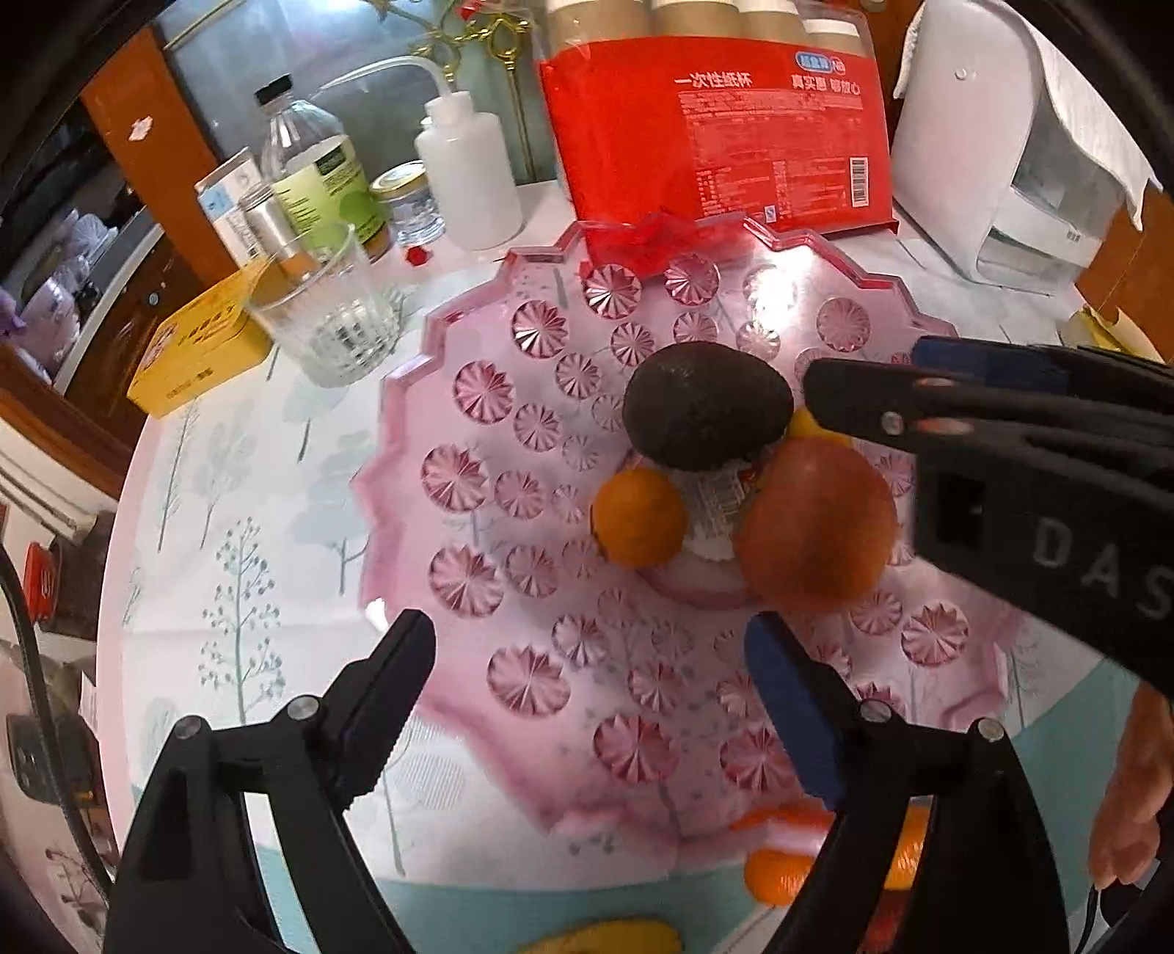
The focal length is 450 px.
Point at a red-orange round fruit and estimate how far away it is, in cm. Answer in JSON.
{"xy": [815, 531], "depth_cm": 13.4}
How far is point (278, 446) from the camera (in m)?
0.252
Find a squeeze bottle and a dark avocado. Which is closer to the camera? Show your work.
Squeeze bottle: pixel (469, 175), depth ≈ 24.9 cm
Dark avocado: pixel (704, 414), depth ≈ 17.3 cm
Compare the depths: 17.3 < 24.9
Closer to the camera: dark avocado
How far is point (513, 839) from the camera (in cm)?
15.4
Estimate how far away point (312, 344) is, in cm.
22.8
